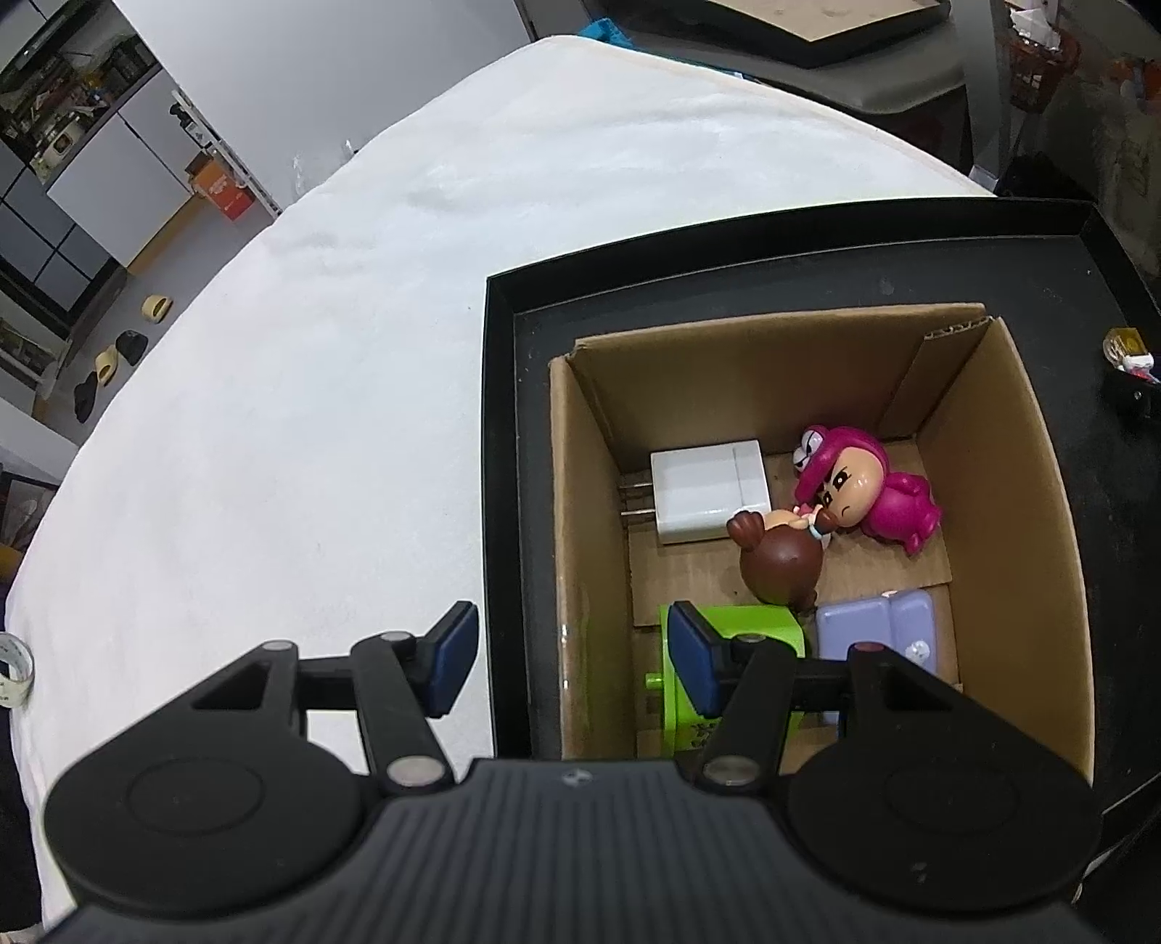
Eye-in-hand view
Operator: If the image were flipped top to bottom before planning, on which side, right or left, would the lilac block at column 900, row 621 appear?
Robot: Right.
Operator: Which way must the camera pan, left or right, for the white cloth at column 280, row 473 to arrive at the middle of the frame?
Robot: Left.
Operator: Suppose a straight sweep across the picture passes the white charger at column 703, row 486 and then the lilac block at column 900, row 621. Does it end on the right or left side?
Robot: Right.
